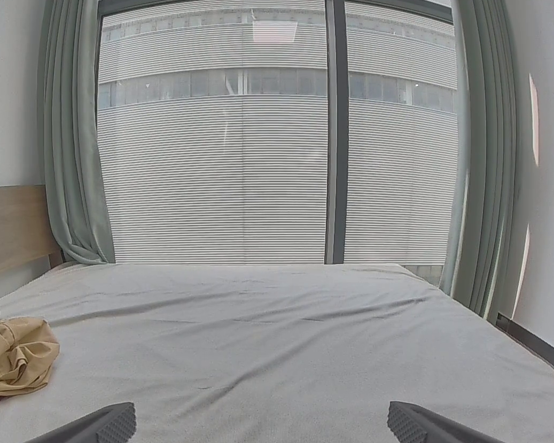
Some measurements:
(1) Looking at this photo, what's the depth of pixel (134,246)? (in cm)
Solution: It's 154.2 centimetres away.
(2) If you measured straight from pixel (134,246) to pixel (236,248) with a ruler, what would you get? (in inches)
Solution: They're about 24.8 inches apart.
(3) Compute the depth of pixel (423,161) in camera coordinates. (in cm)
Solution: The depth is 150.3 centimetres.
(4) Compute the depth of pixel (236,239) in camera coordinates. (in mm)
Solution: About 1590 millimetres.
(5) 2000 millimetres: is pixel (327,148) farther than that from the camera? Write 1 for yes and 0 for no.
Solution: 0
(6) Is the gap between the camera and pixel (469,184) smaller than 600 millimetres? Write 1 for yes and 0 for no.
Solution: 0
